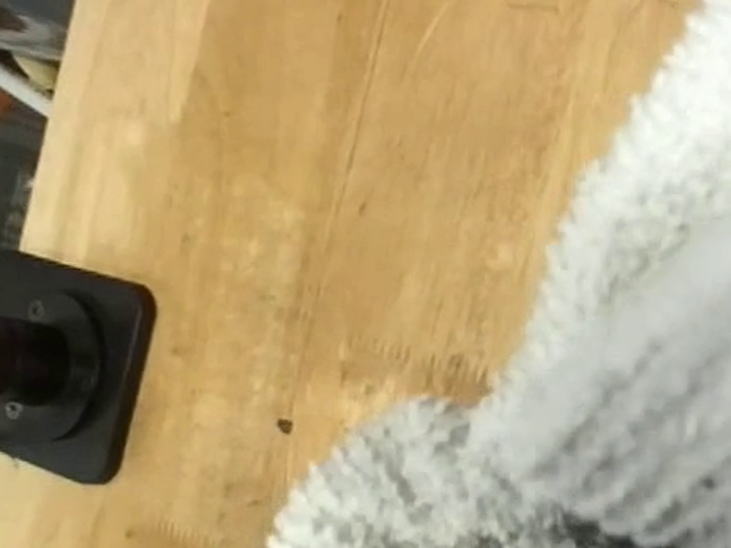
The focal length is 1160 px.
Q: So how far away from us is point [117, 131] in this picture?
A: 46.6 centimetres
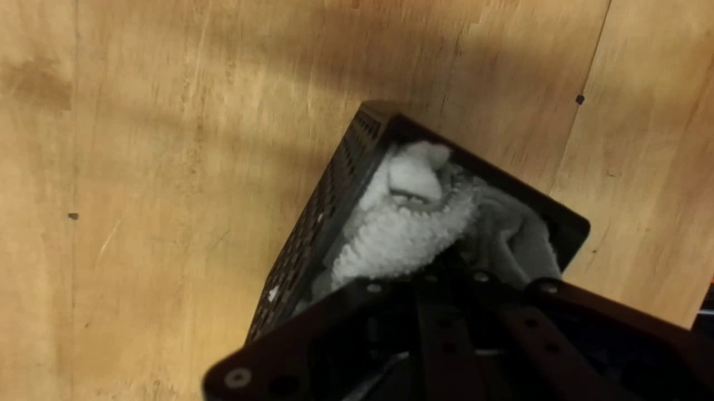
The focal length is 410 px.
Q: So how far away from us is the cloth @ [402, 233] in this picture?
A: 12.5 centimetres
